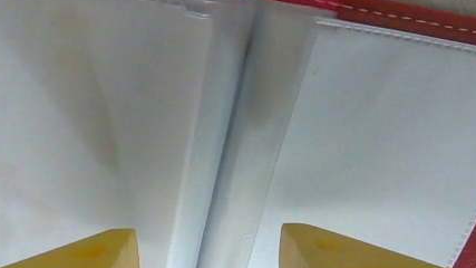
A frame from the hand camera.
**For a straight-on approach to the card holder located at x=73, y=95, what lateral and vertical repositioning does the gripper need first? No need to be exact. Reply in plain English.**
The move is 3 cm to the left and 3 cm up.

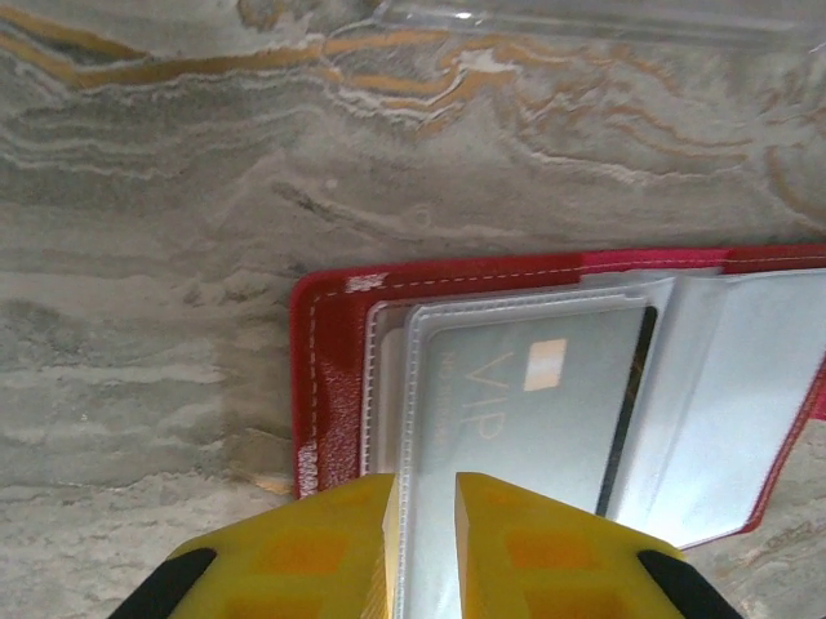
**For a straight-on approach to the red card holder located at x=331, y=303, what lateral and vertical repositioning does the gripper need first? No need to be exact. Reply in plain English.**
The move is 2 cm to the left and 4 cm up.

